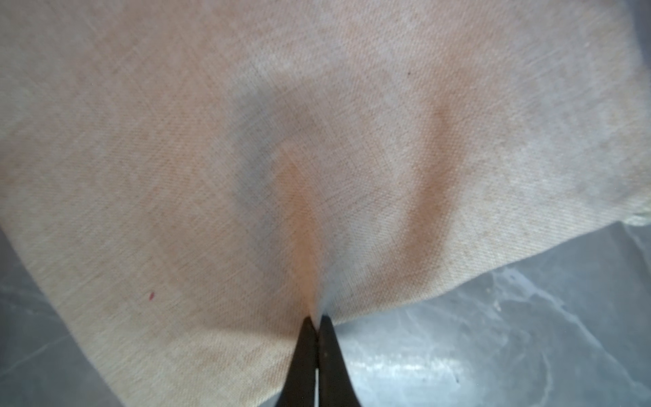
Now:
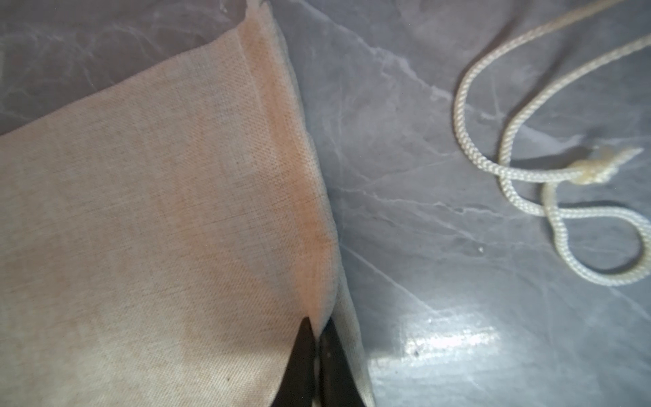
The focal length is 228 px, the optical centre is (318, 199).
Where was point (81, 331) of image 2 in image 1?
out of view
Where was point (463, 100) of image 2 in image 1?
out of view
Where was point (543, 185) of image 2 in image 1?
out of view
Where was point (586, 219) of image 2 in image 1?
out of view
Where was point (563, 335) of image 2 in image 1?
out of view
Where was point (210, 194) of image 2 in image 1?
out of view
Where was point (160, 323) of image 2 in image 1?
out of view
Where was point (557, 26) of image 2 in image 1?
out of view
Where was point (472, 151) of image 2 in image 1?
out of view
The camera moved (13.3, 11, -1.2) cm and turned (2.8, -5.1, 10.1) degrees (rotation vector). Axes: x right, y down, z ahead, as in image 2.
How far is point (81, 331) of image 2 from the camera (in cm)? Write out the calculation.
Same point in image 1: out of view, so can't triangulate
Depth ≈ 10.9 cm
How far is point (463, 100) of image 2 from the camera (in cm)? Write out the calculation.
Same point in image 1: out of view, so can't triangulate
Depth ≈ 9.0 cm
